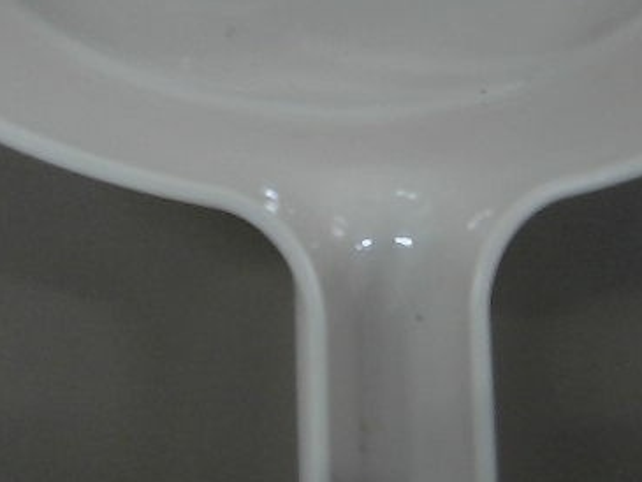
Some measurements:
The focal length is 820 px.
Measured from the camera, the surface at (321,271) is 0.141 m away.
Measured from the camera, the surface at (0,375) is 0.181 m away.
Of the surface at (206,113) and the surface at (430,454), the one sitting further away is the surface at (206,113).
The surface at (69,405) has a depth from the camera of 0.183 m.
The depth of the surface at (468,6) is 0.179 m.
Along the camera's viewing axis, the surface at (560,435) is 0.198 m out.
